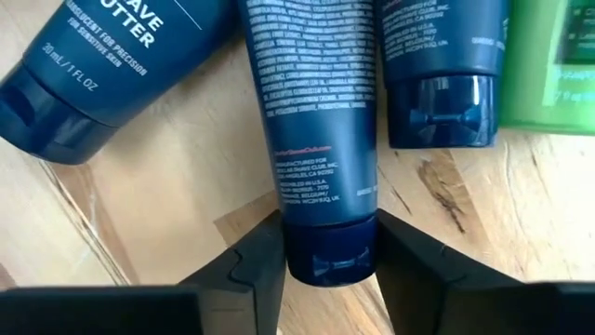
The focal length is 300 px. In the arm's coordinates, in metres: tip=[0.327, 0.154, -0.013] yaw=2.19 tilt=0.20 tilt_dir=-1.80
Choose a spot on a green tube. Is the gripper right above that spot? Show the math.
Green tube: at (548, 77)
Going straight down, the gripper lands at: (332, 219)
Offset right in the picture ≈ 0.050 m
Offset up in the picture ≈ 0.046 m
Picture right, in the arm's axes = (cos(yaw), sin(yaw)) = (cos(2.19), sin(2.19)) = (-0.580, 0.814)
Picture up, in the arm's axes = (-sin(yaw), cos(yaw)) = (-0.814, -0.580)
Move = offset right × picture right + offset up × picture up = 0.050 × (-0.580, 0.814) + 0.046 × (-0.814, -0.580) = (-0.066, 0.014) m
New position = tip + move = (0.327, 0.154) + (-0.066, 0.014) = (0.261, 0.168) m
Distance to move = √((-0.066)² + 0.014²) = 0.067 m
Lined up (within 0.02 m)? 0.067 ≥ 0.02, so no
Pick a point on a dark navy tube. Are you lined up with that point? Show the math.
Dark navy tube: at (309, 36)
Going straight down, the gripper lands at: (332, 219)
Offset right in the picture ≈ -0.005 m
Offset up in the picture ≈ 0.056 m
Picture right, in the arm's axes = (cos(yaw), sin(yaw)) = (cos(2.19), sin(2.19)) = (-0.580, 0.814)
Picture up, in the arm's axes = (-sin(yaw), cos(yaw)) = (-0.814, -0.580)
Move = offset right × picture right + offset up × picture up = -0.005 × (-0.580, 0.814) + 0.056 × (-0.814, -0.580) = (-0.043, -0.037) m
New position = tip + move = (0.327, 0.154) + (-0.043, -0.037) = (0.284, 0.117) m
Distance to move = √((-0.043)² + (-0.037)²) = 0.057 m
Lined up (within 0.02 m)? 0.057 ≥ 0.02, so no
